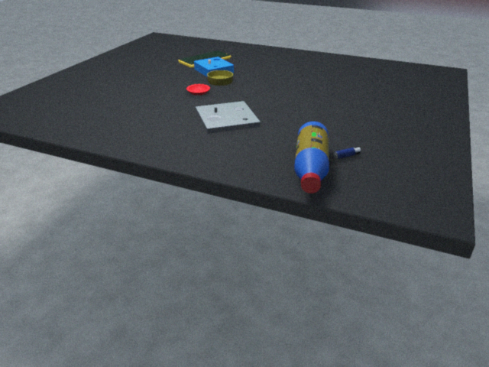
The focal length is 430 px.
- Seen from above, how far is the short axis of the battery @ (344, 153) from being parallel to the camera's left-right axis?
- About 66 degrees.
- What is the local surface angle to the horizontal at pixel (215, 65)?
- About 3 degrees.
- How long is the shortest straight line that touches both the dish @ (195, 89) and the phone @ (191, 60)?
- About 16.6 centimetres.
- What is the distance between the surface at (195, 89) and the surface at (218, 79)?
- About 6.3 centimetres.
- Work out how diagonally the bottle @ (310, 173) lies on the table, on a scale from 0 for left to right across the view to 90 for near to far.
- About 81 degrees.
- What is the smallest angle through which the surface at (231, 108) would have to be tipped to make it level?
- About 1 degree.
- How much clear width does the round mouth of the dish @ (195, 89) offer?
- About 4.7 centimetres.
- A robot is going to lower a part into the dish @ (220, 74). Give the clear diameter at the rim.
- About 6.4 centimetres.
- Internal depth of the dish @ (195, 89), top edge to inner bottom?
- About 0.8 centimetres.
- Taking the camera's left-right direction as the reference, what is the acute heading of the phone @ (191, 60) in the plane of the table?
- About 40 degrees.
